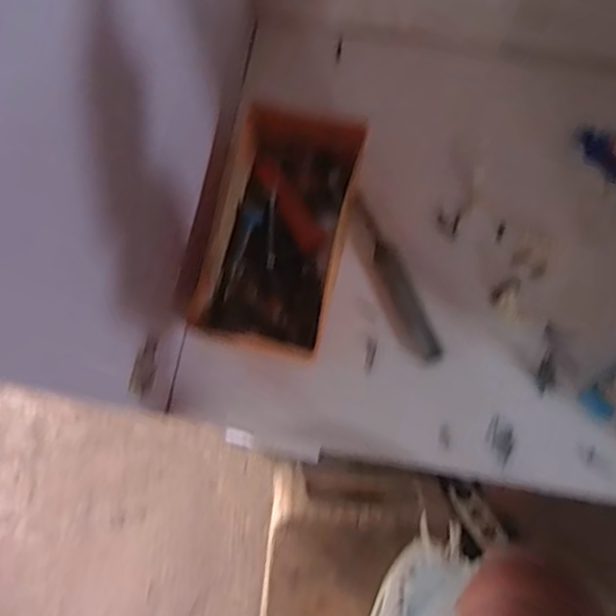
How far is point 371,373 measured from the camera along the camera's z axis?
24.54 inches

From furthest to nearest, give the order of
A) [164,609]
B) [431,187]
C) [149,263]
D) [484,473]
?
[164,609]
[431,187]
[484,473]
[149,263]

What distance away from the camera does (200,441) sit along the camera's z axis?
1446mm

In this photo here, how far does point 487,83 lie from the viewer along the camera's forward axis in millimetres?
676

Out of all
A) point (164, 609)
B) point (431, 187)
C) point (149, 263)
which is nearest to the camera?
point (149, 263)

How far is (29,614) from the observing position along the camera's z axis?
1431 millimetres

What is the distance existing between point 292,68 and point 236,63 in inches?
2.65

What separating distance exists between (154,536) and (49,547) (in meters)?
0.246

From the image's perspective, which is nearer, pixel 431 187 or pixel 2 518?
pixel 431 187

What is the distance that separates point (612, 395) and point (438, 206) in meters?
0.258

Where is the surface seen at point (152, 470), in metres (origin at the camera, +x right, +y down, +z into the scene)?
(-0.355, 0.372, 1.444)

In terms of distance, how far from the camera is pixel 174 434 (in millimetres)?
1456

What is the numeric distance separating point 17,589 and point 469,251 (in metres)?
1.332

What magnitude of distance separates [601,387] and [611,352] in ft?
0.146

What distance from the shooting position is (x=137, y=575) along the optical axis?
1.399 meters

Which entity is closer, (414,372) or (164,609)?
(414,372)

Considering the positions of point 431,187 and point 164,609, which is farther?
point 164,609

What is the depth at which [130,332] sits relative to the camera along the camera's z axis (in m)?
0.485

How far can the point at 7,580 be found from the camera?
1.441 meters

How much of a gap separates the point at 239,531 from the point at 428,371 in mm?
955

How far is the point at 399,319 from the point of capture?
0.633 metres

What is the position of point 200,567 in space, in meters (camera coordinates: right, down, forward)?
(-0.236, 0.576, 1.401)

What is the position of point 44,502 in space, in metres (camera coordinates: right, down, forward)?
(-0.606, 0.447, 1.465)
